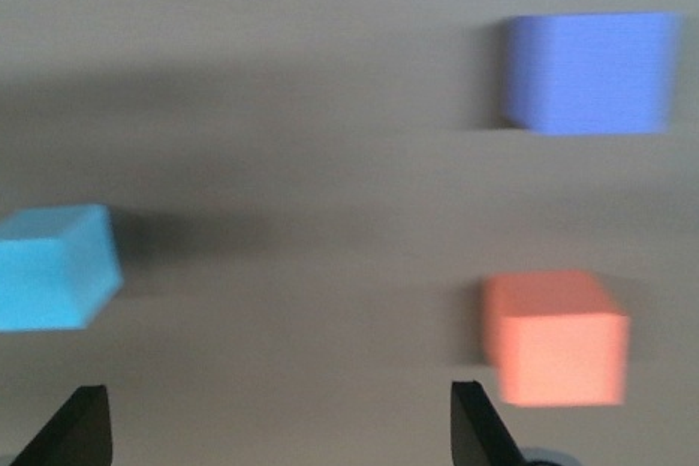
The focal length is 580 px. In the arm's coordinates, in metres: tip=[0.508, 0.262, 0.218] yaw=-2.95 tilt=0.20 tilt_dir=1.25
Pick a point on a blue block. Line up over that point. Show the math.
Blue block: pixel (44, 264)
Where the gripper would land: (332, 179)
Offset right in the image ≈ -0.164 m
Offset up in the image ≈ -0.034 m
Image right, in the arm's axes = (cos(yaw), sin(yaw)) = (cos(-2.95), sin(-2.95)) = (-0.982, -0.190)
Image up, in the arm's axes = (-sin(yaw), cos(yaw)) = (0.190, -0.982)
Move = offset right × image right + offset up × image up = -0.164 × (-0.982, -0.190) + (-0.034) × (0.190, -0.982) = (0.155, 0.065) m
Target = tip + move = (0.508, 0.262) + (0.155, 0.065) = (0.663, 0.327) m
Distance to move = √(0.155² + 0.065²) = 0.168 m
Lined up already (within 0.02 m)? 0.168 ≥ 0.02, so no
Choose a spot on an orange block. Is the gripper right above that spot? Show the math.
Orange block: pixel (553, 327)
Where the gripper would land: (332, 179)
Offset right in the image ≈ 0.129 m
Offset up in the image ≈ -0.069 m
Image right, in the arm's axes = (cos(yaw), sin(yaw)) = (cos(-2.95), sin(-2.95)) = (-0.982, -0.190)
Image up, in the arm's axes = (-sin(yaw), cos(yaw)) = (0.190, -0.982)
Move = offset right × image right + offset up × image up = 0.129 × (-0.982, -0.190) + (-0.069) × (0.190, -0.982) = (-0.140, 0.043) m
Target = tip + move = (0.508, 0.262) + (-0.140, 0.043) = (0.368, 0.305) m
Distance to move = √((-0.140)² + 0.043²) = 0.146 m
Lined up (within 0.02 m)? 0.146 ≥ 0.02, so no
